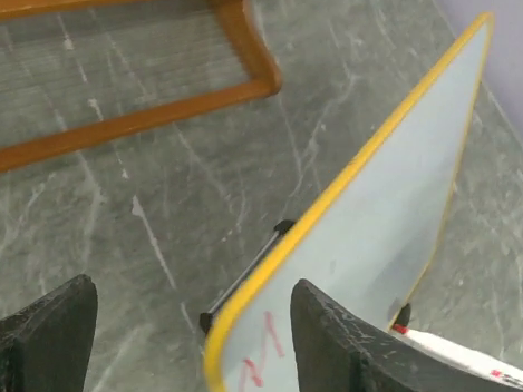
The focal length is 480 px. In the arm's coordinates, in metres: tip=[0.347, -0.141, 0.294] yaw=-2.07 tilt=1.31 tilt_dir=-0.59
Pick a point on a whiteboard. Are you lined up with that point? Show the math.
Whiteboard: pixel (360, 245)
Spot straight below the gripper: (86, 378)
Gap right in the picture ≈ 0.136 m
Gap up in the picture ≈ 0.066 m
Picture right, in the arm's axes = (cos(yaw), sin(yaw)) = (cos(-2.07), sin(-2.07)) = (-0.479, -0.878)
Picture up, in the arm's axes = (-sin(yaw), cos(yaw)) = (0.878, -0.479)
Move = gap right × picture right + gap up × picture up = 0.136 × (-0.479, -0.878) + 0.066 × (0.878, -0.479) = (-0.007, -0.151) m
Goal = tip + move = (0.347, -0.141) + (-0.007, -0.151) = (0.340, -0.292) m
Distance to move = √((-0.007)² + (-0.151)²) = 0.151 m
Lined up (within 0.02 m)? 0.151 ≥ 0.02, so no
